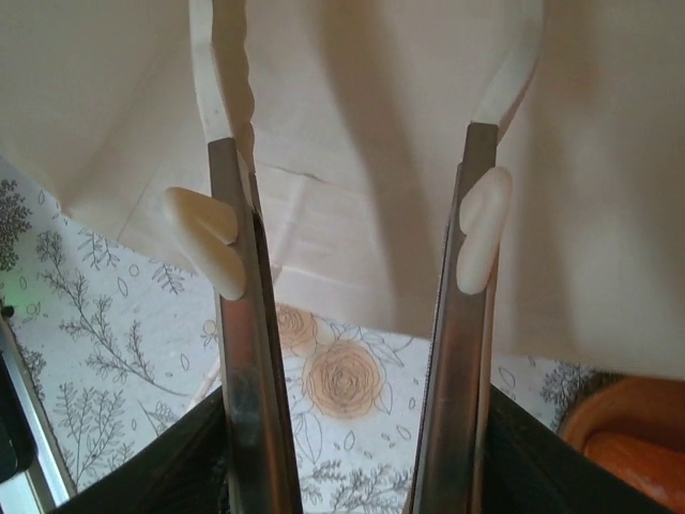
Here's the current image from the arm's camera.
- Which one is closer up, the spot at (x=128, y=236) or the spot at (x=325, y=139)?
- the spot at (x=325, y=139)
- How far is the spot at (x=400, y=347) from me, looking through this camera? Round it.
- 8 inches
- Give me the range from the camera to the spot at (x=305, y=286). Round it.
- 8 inches
